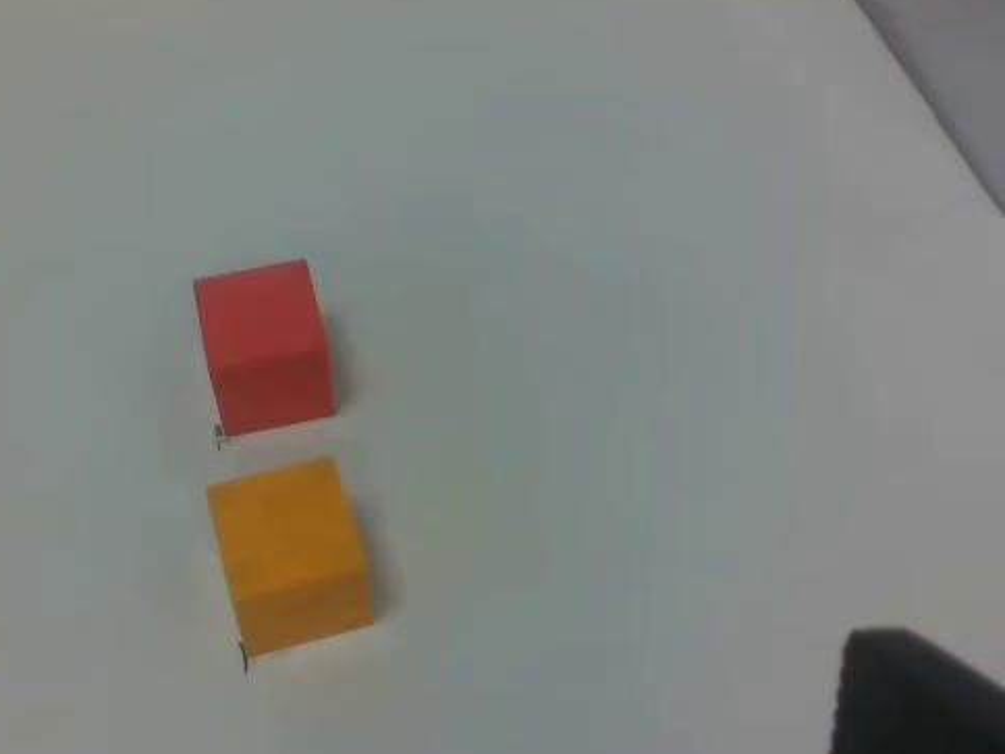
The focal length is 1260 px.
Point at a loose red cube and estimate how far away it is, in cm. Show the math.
Position in the image: (264, 341)
Endpoints: (251, 268), (282, 425)
Apparent size = √((282 − 251)² + (425 − 268)²) = 160 px
Physical size ≈ 5.7 cm
Depth = focal length × physical size ÷ apparent size = 1260 × 5.7 ÷ 160 = 44.9 cm
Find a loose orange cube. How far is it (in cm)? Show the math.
Position in the image: (287, 553)
Endpoints: (272, 471), (315, 640)
Apparent size = √((315 − 272)² + (640 − 471)²) = 174 px
Physical size ≈ 5.5 cm
Depth = focal length × physical size ÷ apparent size = 1260 × 5.5 ÷ 174 = 39.8 cm
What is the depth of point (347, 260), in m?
0.507
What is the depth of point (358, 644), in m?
0.399
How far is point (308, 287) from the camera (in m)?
0.432
